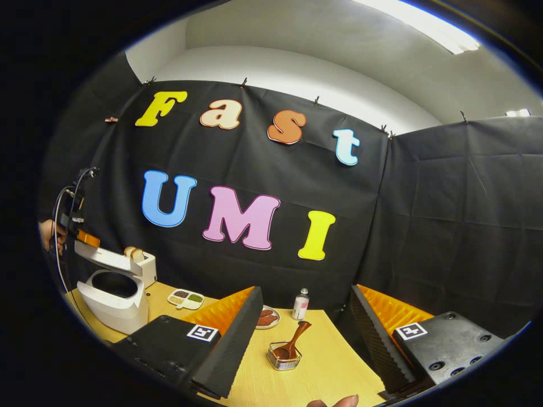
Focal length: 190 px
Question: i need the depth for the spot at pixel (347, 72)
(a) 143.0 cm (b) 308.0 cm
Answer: a

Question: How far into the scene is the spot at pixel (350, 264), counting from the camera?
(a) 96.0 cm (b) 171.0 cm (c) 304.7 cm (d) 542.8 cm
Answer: a

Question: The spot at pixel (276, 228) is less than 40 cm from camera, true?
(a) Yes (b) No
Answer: b

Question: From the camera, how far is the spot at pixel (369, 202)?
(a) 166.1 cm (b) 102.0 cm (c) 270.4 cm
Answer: b

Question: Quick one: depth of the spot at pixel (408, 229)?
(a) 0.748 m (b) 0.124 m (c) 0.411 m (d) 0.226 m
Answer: a

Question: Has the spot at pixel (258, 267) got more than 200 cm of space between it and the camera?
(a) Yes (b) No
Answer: b

